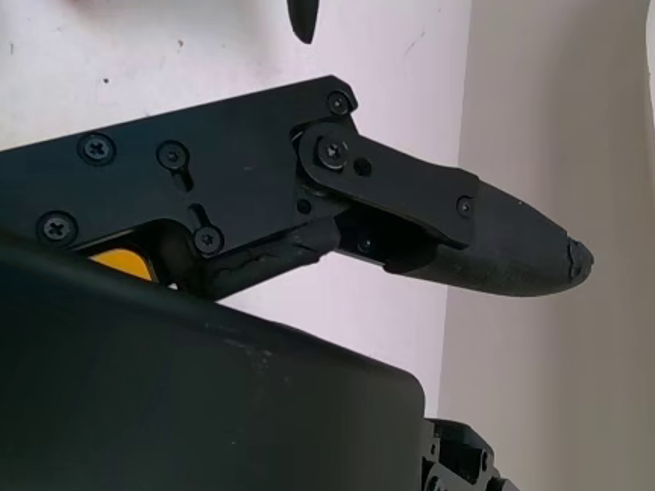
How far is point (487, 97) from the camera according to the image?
98.2 cm

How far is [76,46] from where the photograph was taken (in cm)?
23.9

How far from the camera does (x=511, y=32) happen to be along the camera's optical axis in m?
1.01

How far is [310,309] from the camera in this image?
41.4 centimetres

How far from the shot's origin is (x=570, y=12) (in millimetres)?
963

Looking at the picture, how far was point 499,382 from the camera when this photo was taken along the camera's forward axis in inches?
31.50

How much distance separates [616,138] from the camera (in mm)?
859

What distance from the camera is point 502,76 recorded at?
0.98 metres

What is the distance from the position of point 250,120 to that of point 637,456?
76.7 centimetres

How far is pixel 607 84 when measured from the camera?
894 millimetres

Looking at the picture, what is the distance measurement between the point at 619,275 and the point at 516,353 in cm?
17.7

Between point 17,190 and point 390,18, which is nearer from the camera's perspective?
point 17,190

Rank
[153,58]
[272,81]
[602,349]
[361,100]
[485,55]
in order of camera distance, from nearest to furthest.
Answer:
[153,58] < [272,81] < [361,100] < [602,349] < [485,55]

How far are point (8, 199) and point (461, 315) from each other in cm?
82.6

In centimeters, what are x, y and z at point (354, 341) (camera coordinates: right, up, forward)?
(2.2, -7.6, 47.6)

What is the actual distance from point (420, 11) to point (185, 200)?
61.8 cm

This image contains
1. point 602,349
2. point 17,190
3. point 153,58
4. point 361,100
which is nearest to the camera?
point 17,190

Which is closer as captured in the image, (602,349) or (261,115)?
(261,115)

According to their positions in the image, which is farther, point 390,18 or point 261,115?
point 390,18

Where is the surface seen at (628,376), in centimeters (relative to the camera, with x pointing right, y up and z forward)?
(38.2, -16.7, 73.0)

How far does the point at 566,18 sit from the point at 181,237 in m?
1.05

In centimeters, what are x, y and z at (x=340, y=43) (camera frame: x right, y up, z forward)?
(1.0, 15.6, 45.5)
